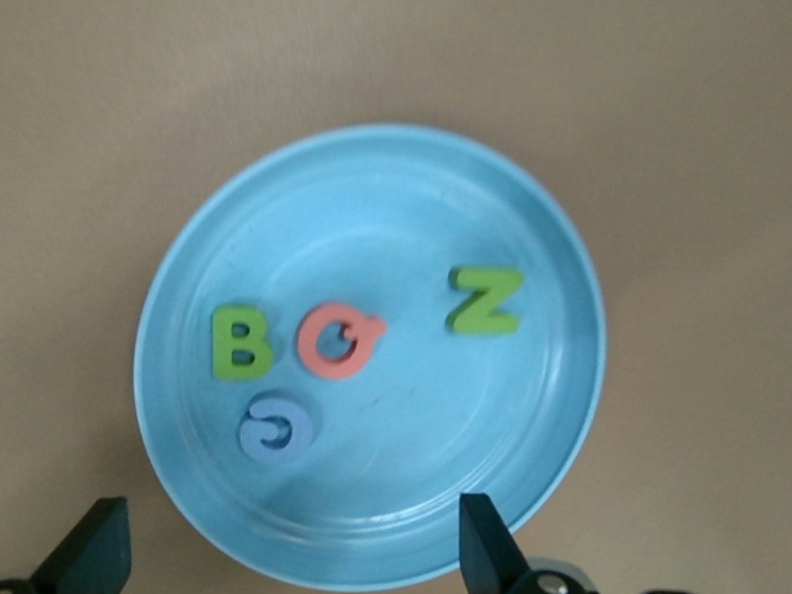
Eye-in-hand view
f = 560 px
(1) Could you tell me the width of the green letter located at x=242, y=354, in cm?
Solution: 2.2 centimeters
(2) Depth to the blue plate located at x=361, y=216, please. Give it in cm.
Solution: About 23.6 centimeters.
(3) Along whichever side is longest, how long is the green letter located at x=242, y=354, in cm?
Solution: Approximately 3.1 centimeters.
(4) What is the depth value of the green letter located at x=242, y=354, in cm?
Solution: Roughly 23.7 centimeters from the viewpoint.
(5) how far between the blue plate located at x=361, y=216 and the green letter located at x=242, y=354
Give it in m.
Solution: Straight line: 0.077 meters.
